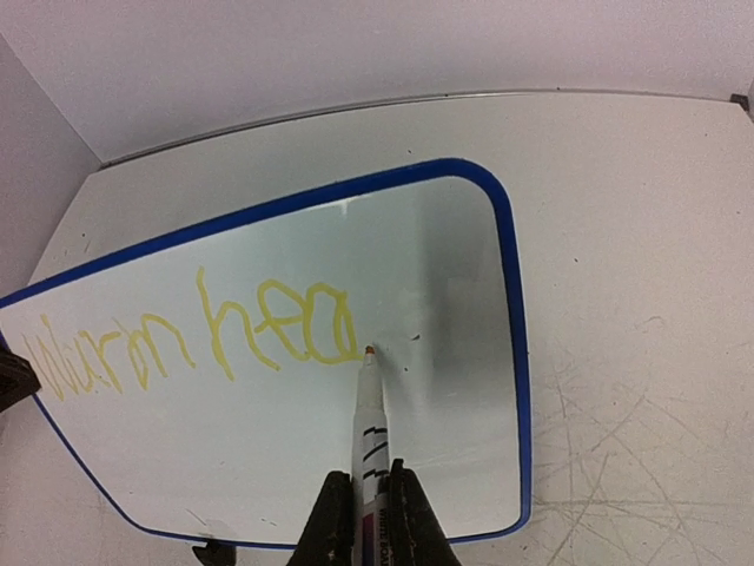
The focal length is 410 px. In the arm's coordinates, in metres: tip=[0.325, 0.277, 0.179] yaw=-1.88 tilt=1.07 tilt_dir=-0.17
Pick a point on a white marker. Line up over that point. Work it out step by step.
White marker: at (368, 425)
Spot straight below the gripper: (431, 502)
Gap right in the picture ≈ -0.004 m
Gap up in the picture ≈ 0.018 m
Picture right, in the arm's axes = (cos(yaw), sin(yaw)) = (cos(-1.88), sin(-1.88)) = (-0.304, -0.953)
Picture up, in the arm's axes = (-sin(yaw), cos(yaw)) = (0.953, -0.304)
Move = gap right × picture right + gap up × picture up = -0.004 × (-0.304, -0.953) + 0.018 × (0.953, -0.304) = (0.018, -0.002) m
Goal = tip + move = (0.325, 0.277) + (0.018, -0.002) = (0.343, 0.275) m
Distance to move = √(0.018² + (-0.002)²) = 0.018 m
Lined up before moving (within 0.02 m)? 0.018 < 0.02, so yes
